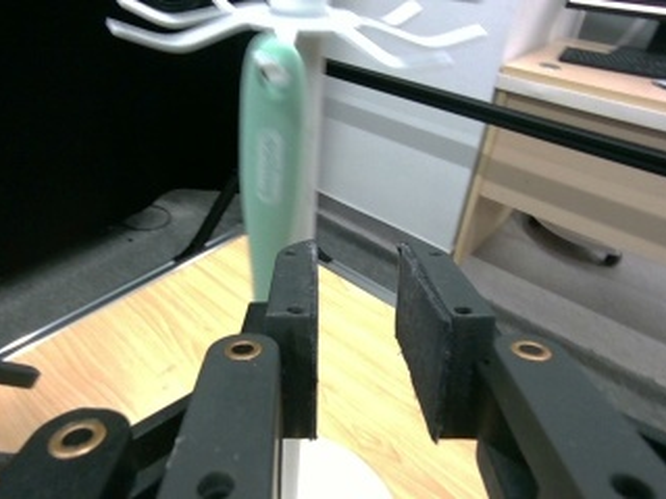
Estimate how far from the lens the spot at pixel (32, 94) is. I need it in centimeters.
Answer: 120.6 centimeters.
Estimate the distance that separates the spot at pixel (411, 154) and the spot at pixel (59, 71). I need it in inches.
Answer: 43.5 inches.
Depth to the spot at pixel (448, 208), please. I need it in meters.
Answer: 1.577 meters.
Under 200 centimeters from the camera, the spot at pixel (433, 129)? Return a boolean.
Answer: True
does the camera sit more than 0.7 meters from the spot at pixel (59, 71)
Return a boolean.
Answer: True
